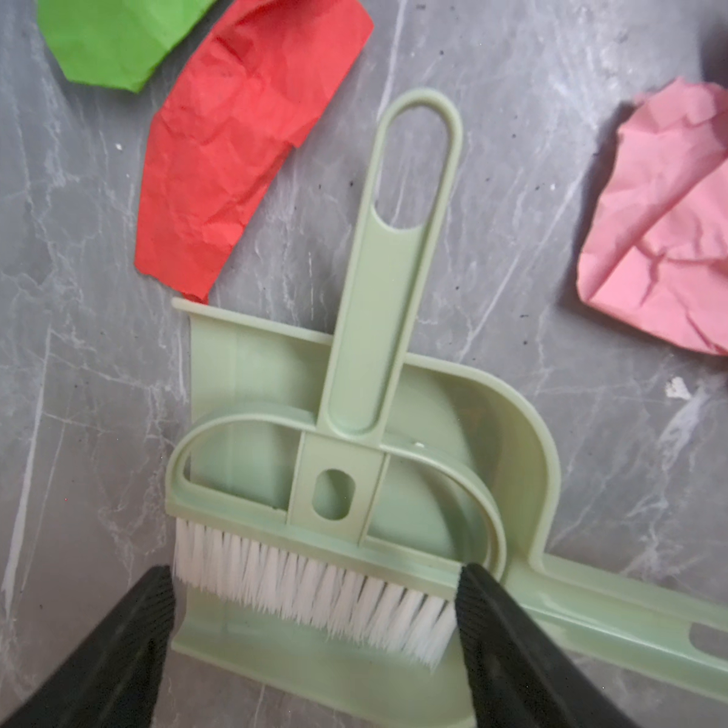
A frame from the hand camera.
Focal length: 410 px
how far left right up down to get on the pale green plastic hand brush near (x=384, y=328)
The offset is 2 cm to the right and 5 cm up.

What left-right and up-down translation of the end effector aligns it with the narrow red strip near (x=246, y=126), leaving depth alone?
Slide 2 cm to the left and 9 cm up.

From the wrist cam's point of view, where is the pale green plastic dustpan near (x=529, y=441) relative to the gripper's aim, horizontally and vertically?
Jog 6 cm to the right and 2 cm up.

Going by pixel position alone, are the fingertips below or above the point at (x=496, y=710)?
The fingertips appear above the point at (x=496, y=710) in the picture.

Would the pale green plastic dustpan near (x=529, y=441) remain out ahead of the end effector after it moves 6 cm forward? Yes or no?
no

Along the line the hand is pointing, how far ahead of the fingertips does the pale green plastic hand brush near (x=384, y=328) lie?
Approximately 3 cm.

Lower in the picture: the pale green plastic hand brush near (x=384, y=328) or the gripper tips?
The gripper tips are lower in the picture.

